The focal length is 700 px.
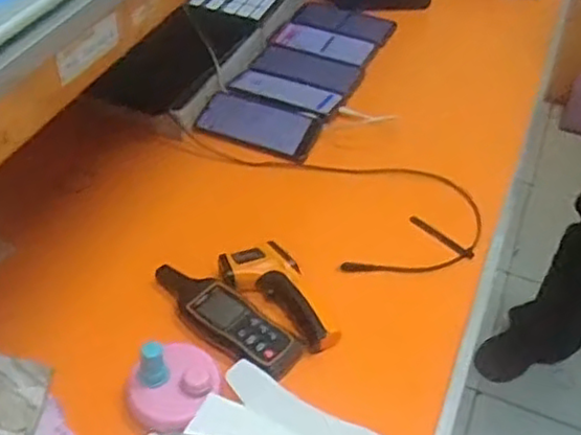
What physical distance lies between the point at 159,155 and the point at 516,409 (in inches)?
51.00

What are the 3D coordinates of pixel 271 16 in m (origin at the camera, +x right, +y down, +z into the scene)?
(-0.033, -0.344, 1.194)

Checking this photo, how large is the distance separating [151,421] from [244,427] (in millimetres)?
89

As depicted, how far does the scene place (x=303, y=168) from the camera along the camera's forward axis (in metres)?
0.983

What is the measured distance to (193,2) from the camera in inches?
46.91

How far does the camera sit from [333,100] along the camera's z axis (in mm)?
1061

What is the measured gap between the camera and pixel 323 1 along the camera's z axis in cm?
126.2

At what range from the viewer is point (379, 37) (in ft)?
4.063

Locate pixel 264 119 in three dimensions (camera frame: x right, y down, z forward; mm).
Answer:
(-39, -144, 1032)

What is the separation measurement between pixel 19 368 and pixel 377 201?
0.511m

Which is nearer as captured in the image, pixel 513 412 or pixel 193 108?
pixel 193 108

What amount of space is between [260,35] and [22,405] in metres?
0.731

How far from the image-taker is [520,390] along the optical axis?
5.994ft

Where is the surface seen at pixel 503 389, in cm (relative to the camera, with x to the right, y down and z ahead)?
(53.6, 43.6, 184.6)

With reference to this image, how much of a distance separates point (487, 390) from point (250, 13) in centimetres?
118.0

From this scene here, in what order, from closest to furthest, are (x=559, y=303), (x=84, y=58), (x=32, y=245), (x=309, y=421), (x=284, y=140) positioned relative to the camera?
(x=84, y=58) → (x=309, y=421) → (x=32, y=245) → (x=284, y=140) → (x=559, y=303)

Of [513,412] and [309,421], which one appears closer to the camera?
[309,421]

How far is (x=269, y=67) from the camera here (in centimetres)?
115.7

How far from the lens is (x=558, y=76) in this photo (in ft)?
4.471

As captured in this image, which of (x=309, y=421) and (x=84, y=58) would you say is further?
(x=309, y=421)

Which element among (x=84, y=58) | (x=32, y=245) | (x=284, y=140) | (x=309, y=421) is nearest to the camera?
(x=84, y=58)

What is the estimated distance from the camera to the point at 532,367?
5.916 feet

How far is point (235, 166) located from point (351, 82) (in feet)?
0.880
